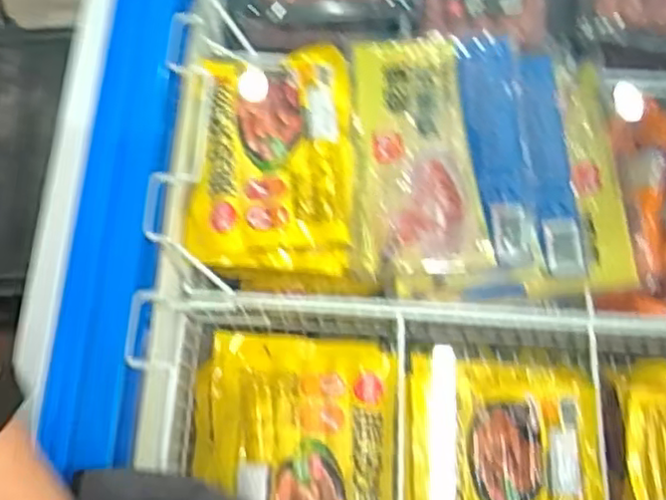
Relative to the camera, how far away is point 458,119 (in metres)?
0.700

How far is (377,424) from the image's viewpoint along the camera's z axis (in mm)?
620

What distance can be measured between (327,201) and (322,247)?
4.6cm

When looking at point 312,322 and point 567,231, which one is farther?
point 312,322

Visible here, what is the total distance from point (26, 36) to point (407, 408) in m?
0.625

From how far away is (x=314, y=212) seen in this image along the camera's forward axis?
2.123 feet

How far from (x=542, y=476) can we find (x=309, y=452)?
21.7 centimetres

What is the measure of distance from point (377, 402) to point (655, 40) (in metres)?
0.504

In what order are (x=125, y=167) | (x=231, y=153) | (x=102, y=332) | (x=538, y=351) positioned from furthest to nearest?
(x=538, y=351) > (x=231, y=153) > (x=125, y=167) > (x=102, y=332)

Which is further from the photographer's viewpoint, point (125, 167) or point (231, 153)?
point (231, 153)

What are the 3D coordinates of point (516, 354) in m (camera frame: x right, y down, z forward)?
(0.204, 0.116, 0.733)

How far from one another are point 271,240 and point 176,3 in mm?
263

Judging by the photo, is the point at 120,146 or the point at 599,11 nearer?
the point at 120,146

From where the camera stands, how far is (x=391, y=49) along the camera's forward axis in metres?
0.716

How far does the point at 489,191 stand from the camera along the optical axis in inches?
26.41

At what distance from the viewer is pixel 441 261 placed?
63.8 cm

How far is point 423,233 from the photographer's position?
0.652 m

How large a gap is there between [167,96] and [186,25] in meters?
0.086

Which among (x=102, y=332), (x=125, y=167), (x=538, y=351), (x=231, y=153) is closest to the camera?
(x=102, y=332)

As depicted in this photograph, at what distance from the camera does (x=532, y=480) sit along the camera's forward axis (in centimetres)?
60.7

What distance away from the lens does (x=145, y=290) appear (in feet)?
1.835

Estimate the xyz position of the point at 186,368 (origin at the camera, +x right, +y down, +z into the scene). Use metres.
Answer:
(-0.153, 0.123, 0.685)

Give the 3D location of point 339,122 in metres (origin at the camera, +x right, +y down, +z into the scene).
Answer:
(0.007, -0.135, 0.694)
